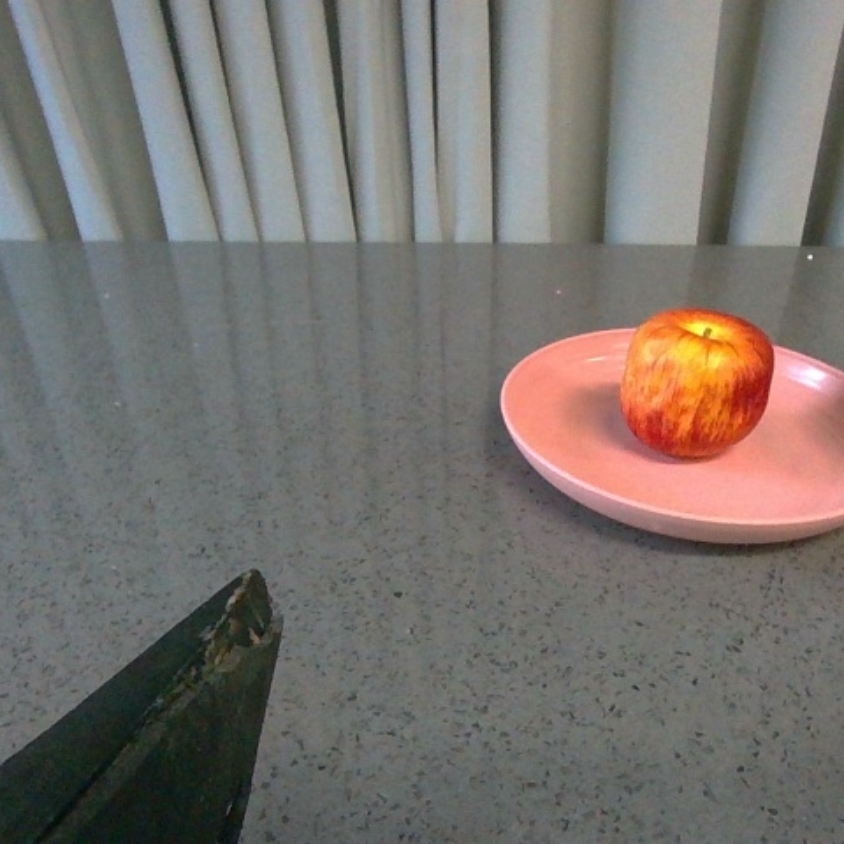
lateral correction for the plate at (x=829, y=452): Right.
hand lateral shift for the apple at (x=695, y=385): Right: 8.2 cm.
